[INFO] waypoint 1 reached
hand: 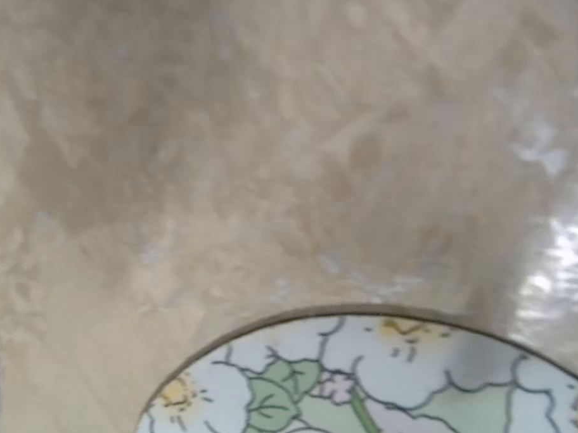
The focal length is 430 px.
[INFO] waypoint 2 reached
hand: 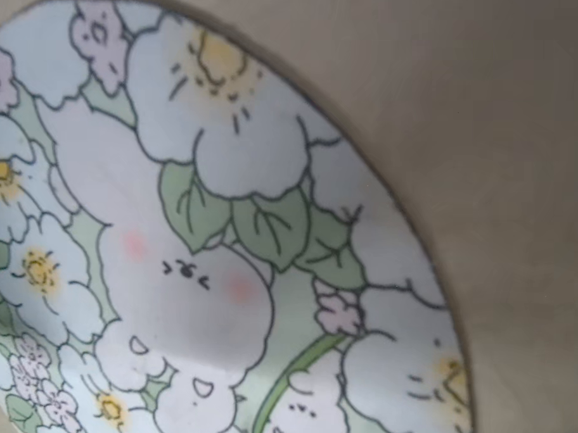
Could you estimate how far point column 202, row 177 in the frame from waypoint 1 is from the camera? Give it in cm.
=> approximately 11.9 cm
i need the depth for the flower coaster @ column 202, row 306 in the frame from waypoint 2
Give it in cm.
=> approximately 9.6 cm
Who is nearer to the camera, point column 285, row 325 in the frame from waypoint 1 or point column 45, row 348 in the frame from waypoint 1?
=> point column 285, row 325 in the frame from waypoint 1
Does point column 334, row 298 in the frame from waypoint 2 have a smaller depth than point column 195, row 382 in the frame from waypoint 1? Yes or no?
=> yes
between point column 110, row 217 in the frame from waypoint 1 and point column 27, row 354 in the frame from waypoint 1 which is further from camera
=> point column 27, row 354 in the frame from waypoint 1
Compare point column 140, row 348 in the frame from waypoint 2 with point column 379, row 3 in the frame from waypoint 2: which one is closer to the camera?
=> point column 379, row 3 in the frame from waypoint 2
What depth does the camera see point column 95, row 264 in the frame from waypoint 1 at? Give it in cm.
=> approximately 13.2 cm
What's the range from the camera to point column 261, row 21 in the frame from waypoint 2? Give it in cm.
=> approximately 7.3 cm
